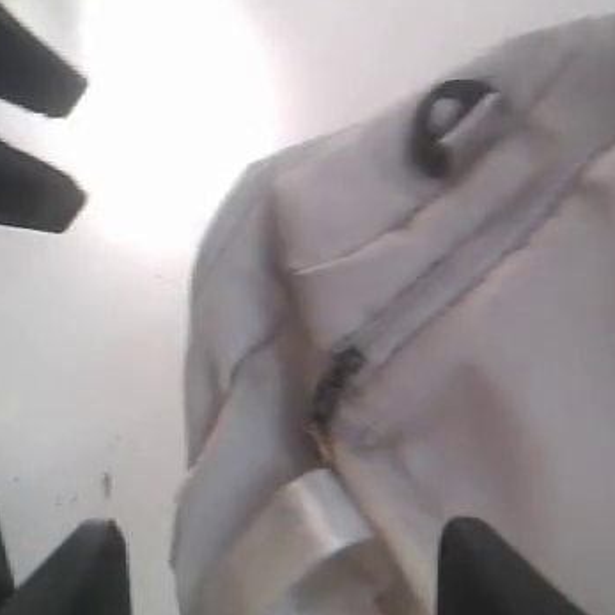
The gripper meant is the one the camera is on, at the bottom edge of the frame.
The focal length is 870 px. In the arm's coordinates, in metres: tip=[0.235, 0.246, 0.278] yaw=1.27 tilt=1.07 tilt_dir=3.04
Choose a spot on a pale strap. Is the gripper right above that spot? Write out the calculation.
Pale strap: pixel (302, 612)
Going straight down, the gripper lands: below the picture
Offset right in the picture ≈ -0.048 m
Offset up in the picture ≈ 0.072 m
Picture right, in the arm's axes = (cos(yaw), sin(yaw)) = (cos(1.27), sin(1.27)) = (0.296, 0.955)
Picture up, in the arm's axes = (-sin(yaw), cos(yaw)) = (-0.955, 0.296)
Move = offset right × picture right + offset up × picture up = -0.048 × (0.296, 0.955) + 0.072 × (-0.955, 0.296) = (-0.083, -0.025) m
Goal = tip + move = (0.235, 0.246) + (-0.083, -0.025) = (0.152, 0.221) m
Distance to move = √((-0.083)² + (-0.025)²) = 0.087 m
Lined up (within 0.02 m)? 0.087 ≥ 0.02, so no
